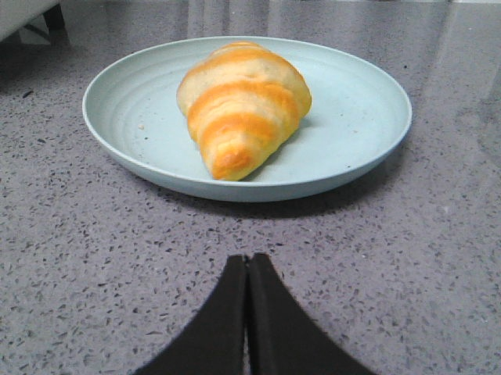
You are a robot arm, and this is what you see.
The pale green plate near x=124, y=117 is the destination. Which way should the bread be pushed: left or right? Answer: Left
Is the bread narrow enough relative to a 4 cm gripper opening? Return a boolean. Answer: False
